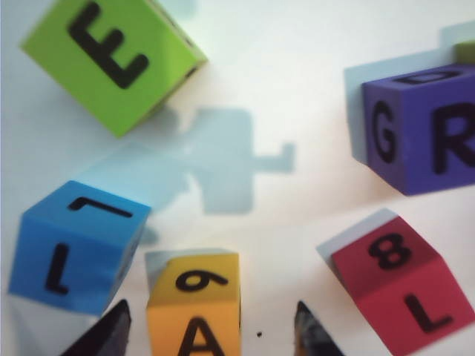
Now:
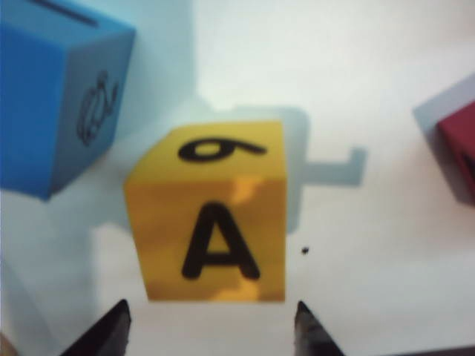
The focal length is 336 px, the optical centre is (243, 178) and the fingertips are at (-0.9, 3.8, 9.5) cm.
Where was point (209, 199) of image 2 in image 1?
[194, 314]
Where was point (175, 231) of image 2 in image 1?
[174, 334]
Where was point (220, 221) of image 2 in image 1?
[200, 326]
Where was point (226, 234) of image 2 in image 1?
[204, 334]
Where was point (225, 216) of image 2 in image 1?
[204, 324]
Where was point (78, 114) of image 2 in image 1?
[119, 269]
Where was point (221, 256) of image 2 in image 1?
[201, 346]
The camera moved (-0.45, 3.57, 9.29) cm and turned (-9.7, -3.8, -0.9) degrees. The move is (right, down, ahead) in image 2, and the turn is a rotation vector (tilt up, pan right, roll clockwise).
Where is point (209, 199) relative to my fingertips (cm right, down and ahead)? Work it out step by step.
In image 1: (194, 314)
Lens distortion: small
Corrected for the turn = (194, 314) rotated by (9.7, 3.8, 0.9) degrees = (217, 250)
Disparity in y = 250 - 199 = 51 px
Pixels from centre = 250 - 178 = 72 px
Depth = (focal length × move down - pixels from centre × move ahead) / disparity = (336 × 3.57 - 72 × 9.29) / 51 = (1199.52 - 668.88) / 51 = 530.64 / 51 = 10.4 cm
Right of the camera = (x - centre x) × depth / focal length = (209 - 243) × 10.4 / 336 = -1.1 cm
Down from the camera = (y - centre y) × depth / focal length = (199 - 178) × 10.4 / 336 = 0.7 cm
Offset = (right, down, depth) - fingertips = (-1.1, 0.7, 10.4) - (-0.9, 3.8, 9.5) = (-0.2, -3.1, 0.9) cm
Is that point where the fingertips would close? no
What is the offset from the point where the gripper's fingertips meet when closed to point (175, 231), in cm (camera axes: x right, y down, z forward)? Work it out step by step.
In image 1: (174, 334)
Lens distortion: small
Corrected for the turn = (174, 334) rotated by (9.7, 3.8, 0.9) degrees = (199, 267)
Disparity in y = 267 - 231 = 36 px
Pixels from centre = 267 - 178 = 89 px
Depth = (focal length × move down - pixels from centre × move ahead) / disparity = (336 × 3.57 - 89 × 9.29) / 36 = (1199.52 - 826.81) / 36 = 372.71 / 36 = 10.4 cm
Right of the camera = (x - centre x) × depth / focal length = (175 - 243) × 10.4 / 336 = -2.1 cm
Down from the camera = (y - centre y) × depth / focal length = (231 - 178) × 10.4 / 336 = 1.6 cm
Offset = (right, down, depth) - fingertips = (-2.1, 1.6, 10.4) - (-0.9, 3.8, 9.5) = (-1.2, -2.2, 0.9) cm
Is that point where the fingertips would close? no
